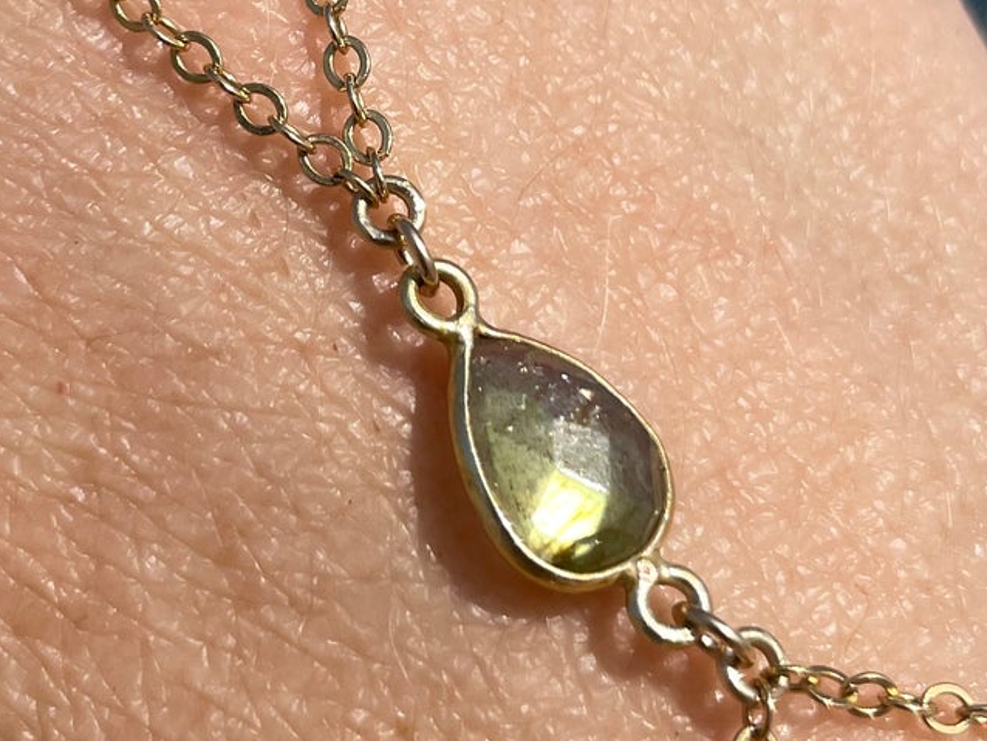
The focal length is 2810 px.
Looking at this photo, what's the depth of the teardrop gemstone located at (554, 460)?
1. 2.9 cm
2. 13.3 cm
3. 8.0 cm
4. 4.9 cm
2
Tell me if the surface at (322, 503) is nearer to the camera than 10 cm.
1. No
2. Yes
1
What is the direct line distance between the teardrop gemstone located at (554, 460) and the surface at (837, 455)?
1.9 cm
